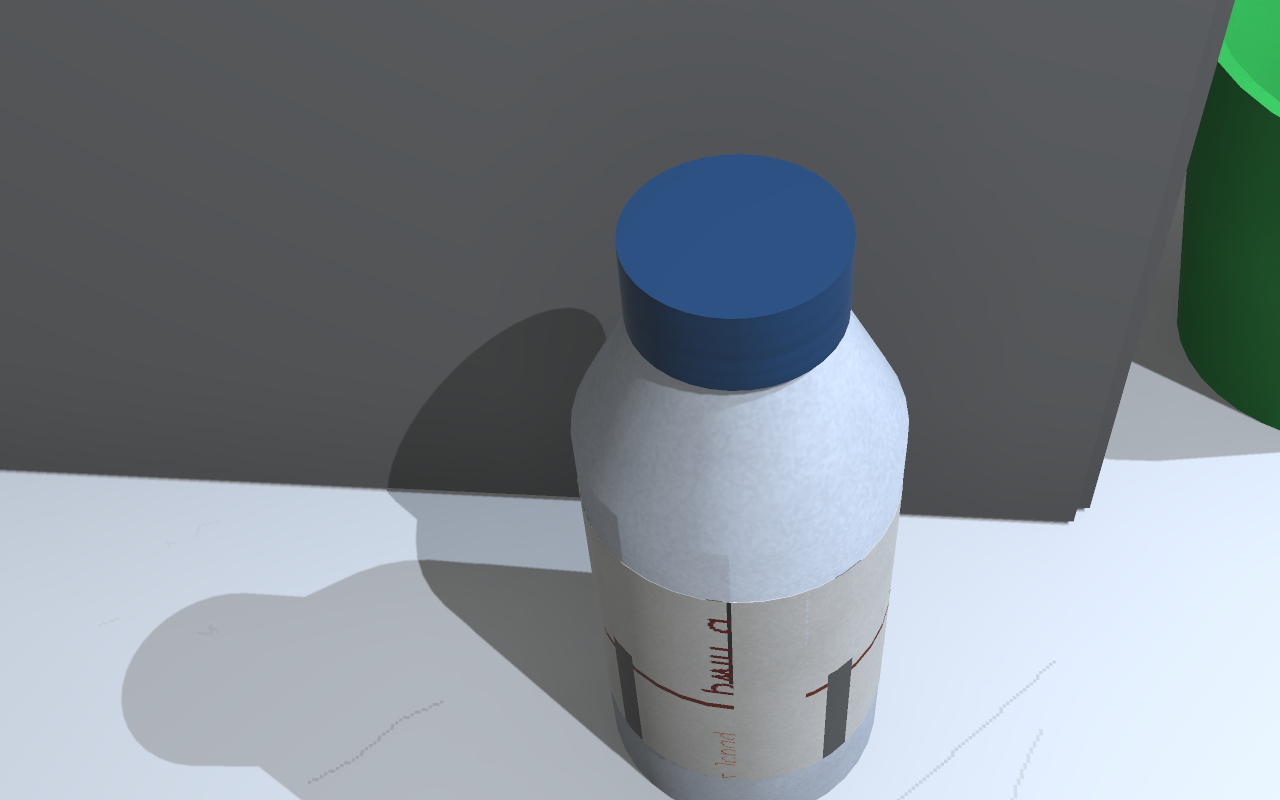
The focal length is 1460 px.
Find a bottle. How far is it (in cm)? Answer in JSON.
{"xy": [740, 484], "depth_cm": 18.9}
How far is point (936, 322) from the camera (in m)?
0.251
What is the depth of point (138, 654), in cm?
28.4
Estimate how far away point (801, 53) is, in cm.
21.2
